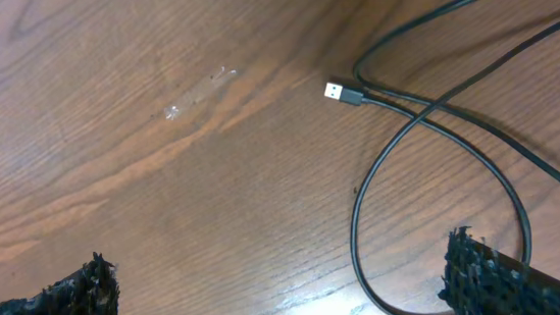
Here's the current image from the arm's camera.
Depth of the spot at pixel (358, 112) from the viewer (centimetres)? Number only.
27.1
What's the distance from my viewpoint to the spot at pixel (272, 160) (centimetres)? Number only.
28.8
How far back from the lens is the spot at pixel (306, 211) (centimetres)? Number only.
27.8
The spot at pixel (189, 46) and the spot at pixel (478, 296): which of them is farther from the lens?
spot at pixel (189, 46)
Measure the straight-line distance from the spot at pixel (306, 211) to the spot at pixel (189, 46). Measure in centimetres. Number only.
19.3
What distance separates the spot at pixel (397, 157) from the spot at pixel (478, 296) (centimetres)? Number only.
19.6
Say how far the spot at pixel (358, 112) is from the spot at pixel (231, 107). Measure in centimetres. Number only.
11.3
